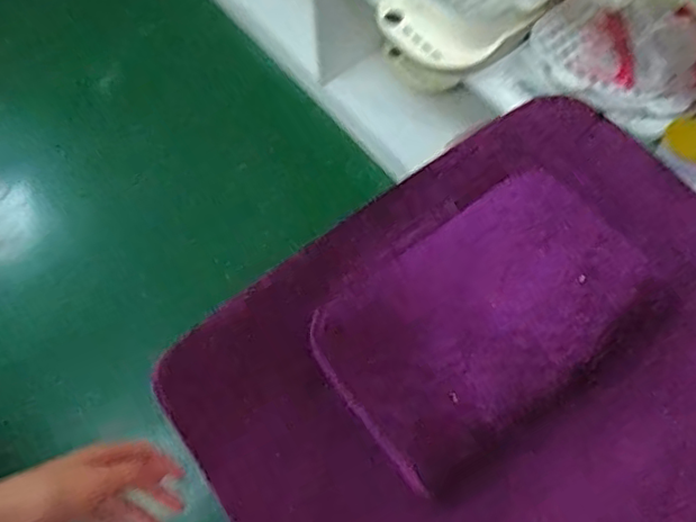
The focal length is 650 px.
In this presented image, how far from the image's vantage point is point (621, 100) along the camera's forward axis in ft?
3.32

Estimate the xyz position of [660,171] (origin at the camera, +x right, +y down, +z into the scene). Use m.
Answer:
(0.416, -0.119, 0.867)

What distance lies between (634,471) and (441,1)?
83.2cm

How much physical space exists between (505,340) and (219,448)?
13.88 inches

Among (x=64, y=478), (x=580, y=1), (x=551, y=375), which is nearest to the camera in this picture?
(x=64, y=478)

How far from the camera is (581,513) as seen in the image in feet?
2.35

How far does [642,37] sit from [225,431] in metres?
0.89

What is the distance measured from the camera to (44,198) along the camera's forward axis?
1613mm

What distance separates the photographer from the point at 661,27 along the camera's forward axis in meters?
1.02

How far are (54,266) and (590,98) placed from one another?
1.32 m

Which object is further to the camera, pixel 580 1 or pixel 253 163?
pixel 253 163

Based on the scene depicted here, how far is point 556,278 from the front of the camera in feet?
2.45

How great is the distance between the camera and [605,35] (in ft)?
3.58

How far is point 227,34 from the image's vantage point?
1.52 m

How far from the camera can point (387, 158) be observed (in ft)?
6.02

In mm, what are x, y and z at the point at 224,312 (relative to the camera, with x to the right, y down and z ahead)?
(-150, 62, 792)

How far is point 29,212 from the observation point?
5.440ft

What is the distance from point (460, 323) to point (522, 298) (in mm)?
78

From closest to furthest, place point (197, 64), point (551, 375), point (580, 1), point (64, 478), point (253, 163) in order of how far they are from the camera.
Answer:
point (64, 478) → point (551, 375) → point (580, 1) → point (197, 64) → point (253, 163)

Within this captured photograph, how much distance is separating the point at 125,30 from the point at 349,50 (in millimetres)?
572

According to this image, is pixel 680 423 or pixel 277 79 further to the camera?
pixel 277 79

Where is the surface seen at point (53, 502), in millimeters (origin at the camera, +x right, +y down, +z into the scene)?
(-199, 163, 439)

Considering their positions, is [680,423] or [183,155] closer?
[680,423]
